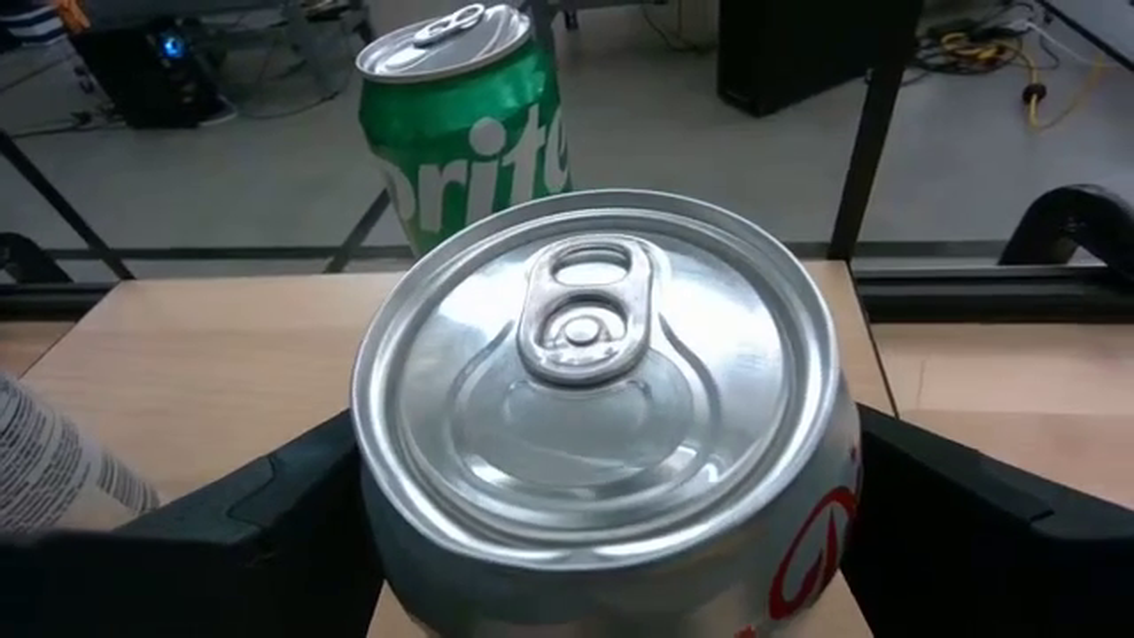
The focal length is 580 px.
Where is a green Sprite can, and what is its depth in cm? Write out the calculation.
Position in the image: (470, 124)
Endpoints: (375, 155), (558, 83)
Size in pixels = sqrt((558 - 375)^2 + (155 - 83)^2) = 197 px
Physical size: about 6.2 cm
Depth = focal length * physical size / size in pixels = 580 * 6.2 / 197 = 18.3 cm
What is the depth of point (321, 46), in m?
3.08
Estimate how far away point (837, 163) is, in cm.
181.1
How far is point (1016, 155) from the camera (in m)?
1.72
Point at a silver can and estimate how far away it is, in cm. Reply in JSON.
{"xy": [594, 399], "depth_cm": 7.0}
